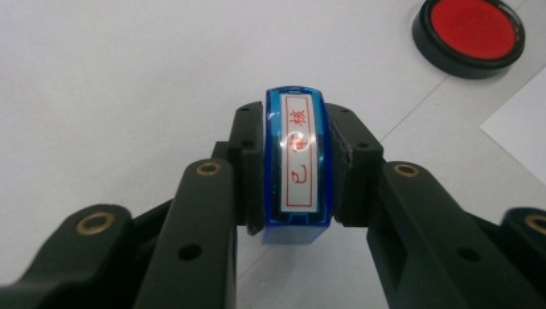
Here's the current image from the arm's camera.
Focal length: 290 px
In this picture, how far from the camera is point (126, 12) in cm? About 19.3 cm.
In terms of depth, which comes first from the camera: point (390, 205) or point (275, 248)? It's point (390, 205).
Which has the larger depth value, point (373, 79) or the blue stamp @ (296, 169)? Point (373, 79), it's more distant.
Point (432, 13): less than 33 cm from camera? yep
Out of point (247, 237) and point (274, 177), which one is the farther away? Point (247, 237) is the more distant one.
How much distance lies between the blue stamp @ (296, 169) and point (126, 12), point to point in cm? Best guess: 18.2 cm.
